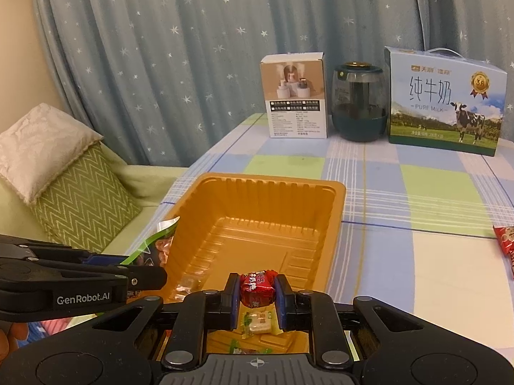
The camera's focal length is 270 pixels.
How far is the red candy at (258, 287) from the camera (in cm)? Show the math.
Actual size ≈ 1.9 cm
Opposite edges: (258, 271), (258, 307)
Apparent size = 307 - 271 = 36 px
Distance = focal length * actual size / apparent size = 270 * 1.9 / 36 = 14.2 cm
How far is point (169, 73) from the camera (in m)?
0.814
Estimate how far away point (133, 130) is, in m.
1.131
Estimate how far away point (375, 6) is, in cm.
44.5
